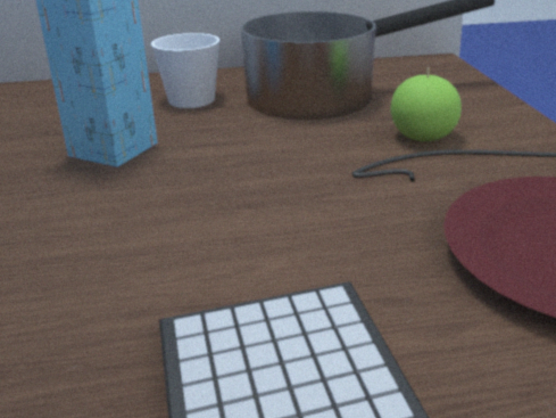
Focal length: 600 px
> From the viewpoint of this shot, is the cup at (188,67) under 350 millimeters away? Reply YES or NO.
NO
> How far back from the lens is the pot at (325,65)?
678 millimeters
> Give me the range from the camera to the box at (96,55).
562 millimeters
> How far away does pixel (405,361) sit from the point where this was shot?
369 millimeters
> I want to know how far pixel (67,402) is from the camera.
357 millimeters
